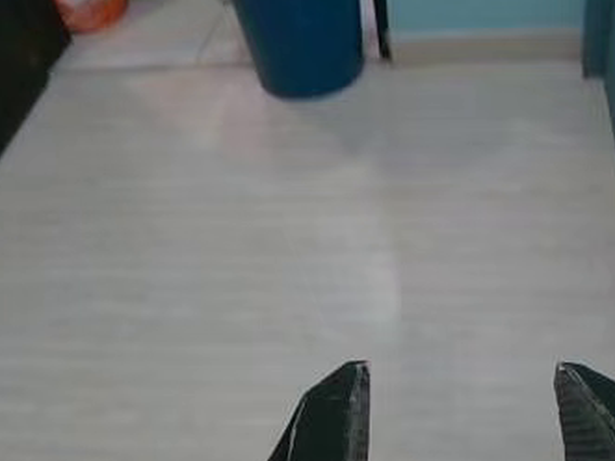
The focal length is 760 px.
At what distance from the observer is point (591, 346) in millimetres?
996

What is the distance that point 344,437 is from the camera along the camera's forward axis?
86 millimetres

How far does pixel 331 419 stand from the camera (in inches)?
3.50

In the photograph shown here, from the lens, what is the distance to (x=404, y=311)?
1106 millimetres

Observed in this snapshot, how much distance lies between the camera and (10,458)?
1038mm

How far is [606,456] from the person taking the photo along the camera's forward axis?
0.083 meters
